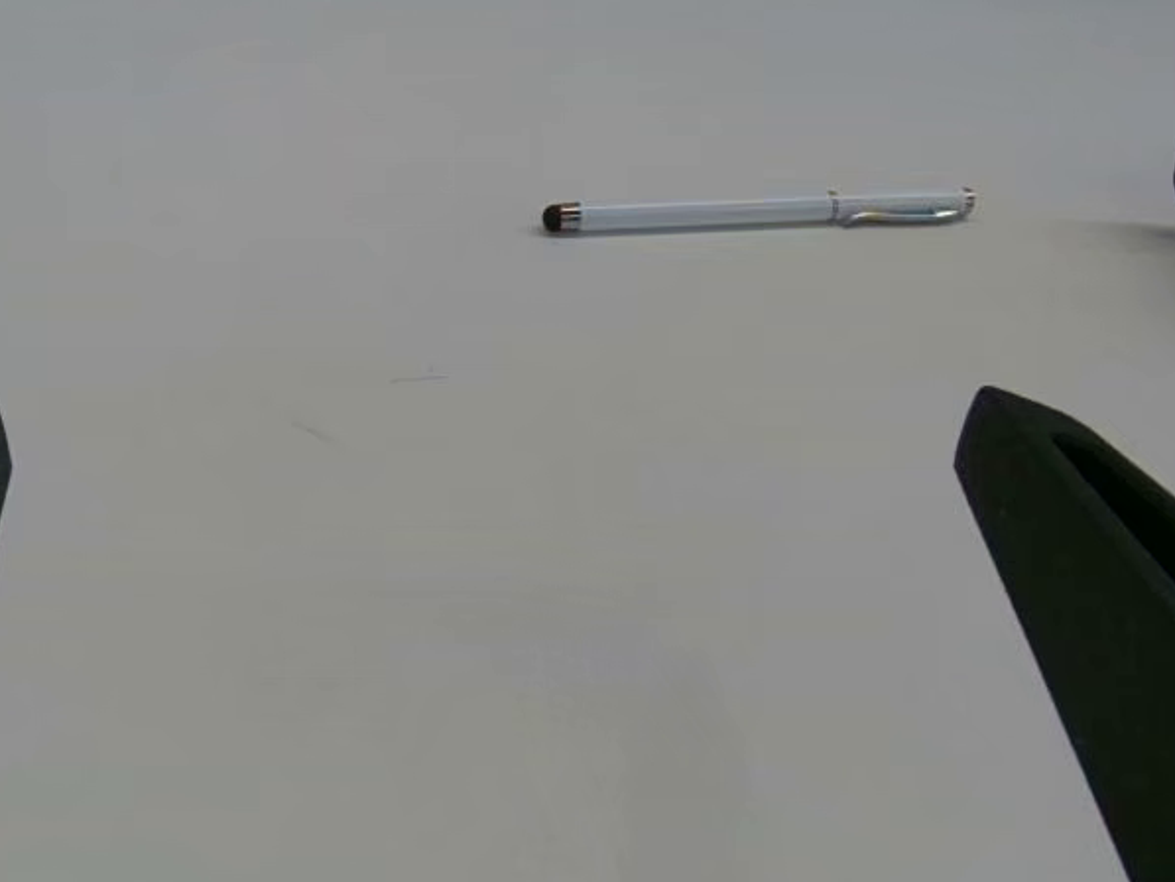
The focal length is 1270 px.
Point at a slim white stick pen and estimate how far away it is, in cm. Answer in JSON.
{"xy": [880, 207], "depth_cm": 40.0}
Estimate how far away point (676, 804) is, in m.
0.23
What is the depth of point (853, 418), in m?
0.32
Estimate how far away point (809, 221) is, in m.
0.40
